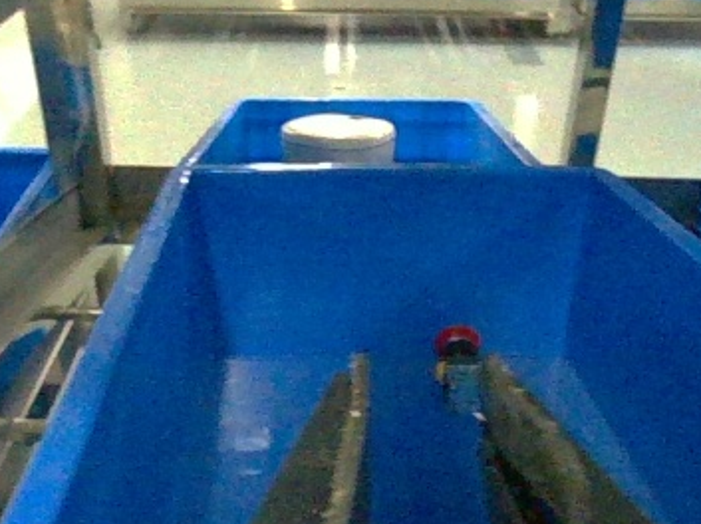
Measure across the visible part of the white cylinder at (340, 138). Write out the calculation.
Physical size: about 13.5 cm
Edge pixels: (282, 137), (393, 140)
Size in pixels = sqrt((393 - 282)^2 + (140 - 137)^2) = 111 px
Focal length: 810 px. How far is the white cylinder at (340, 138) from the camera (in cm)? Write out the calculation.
Depth = focal length * physical size / size in pixels = 810 * 13.5 / 111 = 98.5 cm
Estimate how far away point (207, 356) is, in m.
0.634
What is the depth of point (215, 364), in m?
0.674
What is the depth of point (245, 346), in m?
0.689
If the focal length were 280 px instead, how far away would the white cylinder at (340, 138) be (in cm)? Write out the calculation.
Depth = focal length * physical size / size in pixels = 280 * 13.5 / 111 = 34.1 cm
